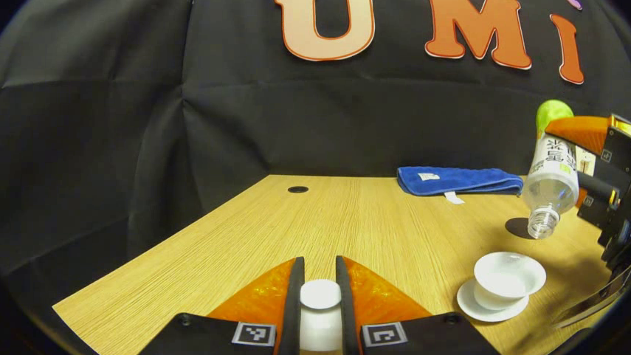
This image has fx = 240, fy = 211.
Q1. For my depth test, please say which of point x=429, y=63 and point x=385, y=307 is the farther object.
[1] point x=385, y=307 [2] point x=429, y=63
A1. [2]

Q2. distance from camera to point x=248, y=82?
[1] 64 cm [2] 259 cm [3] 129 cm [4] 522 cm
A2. [1]

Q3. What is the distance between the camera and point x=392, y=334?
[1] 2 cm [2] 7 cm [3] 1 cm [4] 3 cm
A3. [2]

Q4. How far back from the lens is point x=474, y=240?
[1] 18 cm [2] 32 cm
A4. [2]

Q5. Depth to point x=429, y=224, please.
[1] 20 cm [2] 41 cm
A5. [2]

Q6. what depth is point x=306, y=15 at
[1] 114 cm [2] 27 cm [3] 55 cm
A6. [3]

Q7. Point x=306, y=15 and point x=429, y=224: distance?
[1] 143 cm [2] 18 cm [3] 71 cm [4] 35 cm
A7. [3]

